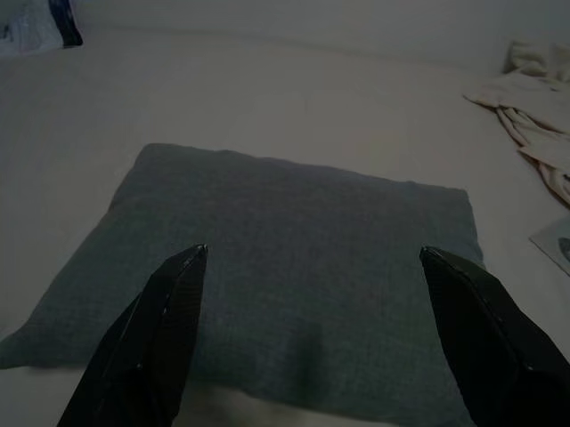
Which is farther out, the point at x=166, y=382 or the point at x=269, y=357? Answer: The point at x=269, y=357
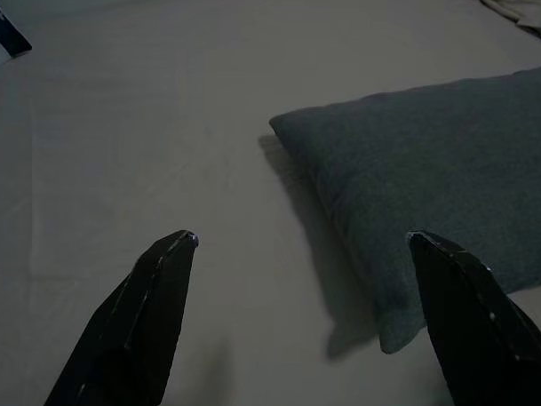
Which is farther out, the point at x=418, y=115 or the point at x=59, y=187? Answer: The point at x=59, y=187
